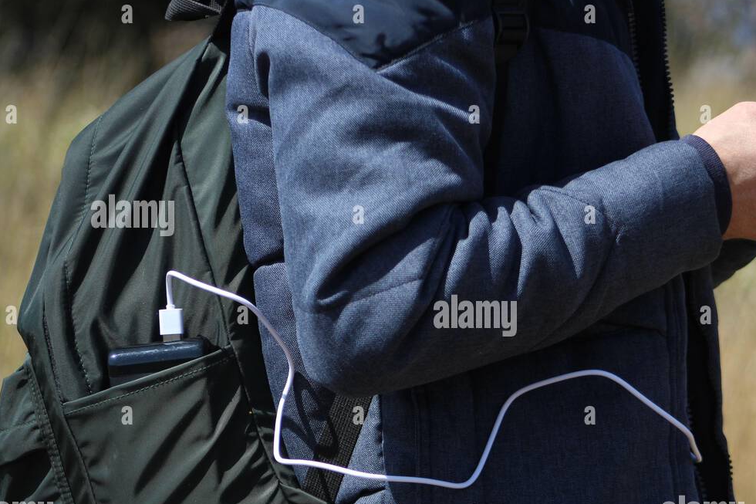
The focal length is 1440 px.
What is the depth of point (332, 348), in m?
0.90
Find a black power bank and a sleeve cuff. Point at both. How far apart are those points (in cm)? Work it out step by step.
Black power bank: at (151, 359), depth ≈ 100.7 cm
Sleeve cuff: at (716, 179), depth ≈ 93.9 cm
Gap across the image ≈ 40.2 cm
Depth gap = 100.7 − 93.9 = 6.8 cm
Total distance = √(gap across the image² + depth gap²) = √(40.2² + 6.8²) = 40.8 cm
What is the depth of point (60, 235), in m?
1.06
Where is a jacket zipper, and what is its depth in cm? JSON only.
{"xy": [730, 494], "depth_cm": 105.9}
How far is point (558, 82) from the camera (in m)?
0.96
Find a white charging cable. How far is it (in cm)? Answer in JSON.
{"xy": [174, 326], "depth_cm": 100.4}
